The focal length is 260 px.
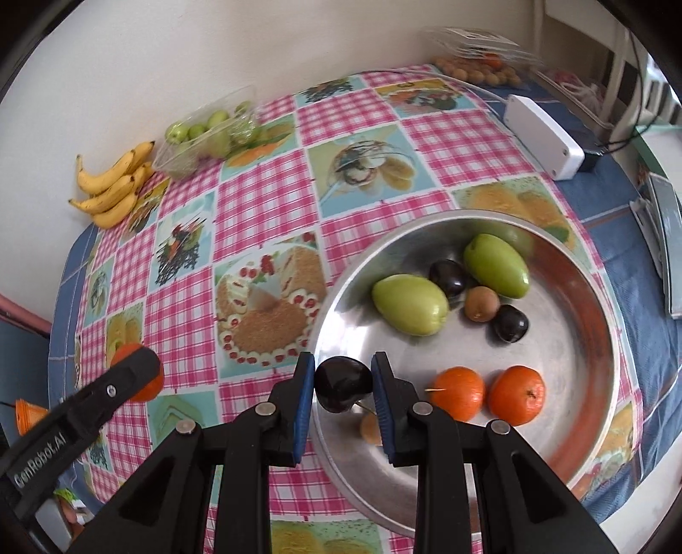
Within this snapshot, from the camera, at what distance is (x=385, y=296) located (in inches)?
6.59

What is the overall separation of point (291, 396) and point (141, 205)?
19.29 inches

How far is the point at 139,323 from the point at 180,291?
0.085 metres

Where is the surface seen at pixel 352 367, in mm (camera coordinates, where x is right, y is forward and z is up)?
(6, 114, -34)

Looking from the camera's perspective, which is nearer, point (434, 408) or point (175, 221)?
point (434, 408)

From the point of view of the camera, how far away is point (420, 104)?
0.265m

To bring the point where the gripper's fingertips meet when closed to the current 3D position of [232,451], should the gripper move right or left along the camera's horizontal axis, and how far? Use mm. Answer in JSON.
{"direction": "left", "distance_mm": 30}

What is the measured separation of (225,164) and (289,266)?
214 mm

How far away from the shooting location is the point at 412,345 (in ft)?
0.586

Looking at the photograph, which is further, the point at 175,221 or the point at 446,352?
the point at 175,221

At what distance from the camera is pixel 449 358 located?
16.9 cm

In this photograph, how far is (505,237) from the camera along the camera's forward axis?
16.5 centimetres

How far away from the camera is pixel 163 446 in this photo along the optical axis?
0.172ft

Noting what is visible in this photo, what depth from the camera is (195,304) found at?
24.0 cm

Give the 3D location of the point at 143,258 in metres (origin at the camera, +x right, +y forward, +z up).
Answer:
(-0.284, 0.297, 0.050)

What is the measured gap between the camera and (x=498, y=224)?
0.533 feet

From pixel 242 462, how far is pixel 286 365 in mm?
145

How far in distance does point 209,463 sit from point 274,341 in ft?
0.477

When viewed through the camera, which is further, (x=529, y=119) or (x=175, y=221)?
(x=175, y=221)

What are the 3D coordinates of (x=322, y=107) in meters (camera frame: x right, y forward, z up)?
(-0.026, 0.314, 0.274)

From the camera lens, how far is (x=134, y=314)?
26.5 cm

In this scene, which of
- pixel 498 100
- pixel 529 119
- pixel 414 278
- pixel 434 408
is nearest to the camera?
pixel 434 408

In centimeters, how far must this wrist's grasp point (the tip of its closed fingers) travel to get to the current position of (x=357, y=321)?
5.9

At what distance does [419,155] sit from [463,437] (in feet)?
0.841

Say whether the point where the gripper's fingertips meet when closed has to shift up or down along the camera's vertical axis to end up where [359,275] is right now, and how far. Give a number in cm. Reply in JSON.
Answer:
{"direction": "up", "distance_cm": 4.8}

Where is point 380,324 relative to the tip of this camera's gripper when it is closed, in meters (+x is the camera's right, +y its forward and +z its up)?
(0.029, 0.058, 0.013)

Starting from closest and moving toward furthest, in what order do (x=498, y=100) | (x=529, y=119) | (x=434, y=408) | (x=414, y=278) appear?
(x=434, y=408), (x=414, y=278), (x=529, y=119), (x=498, y=100)
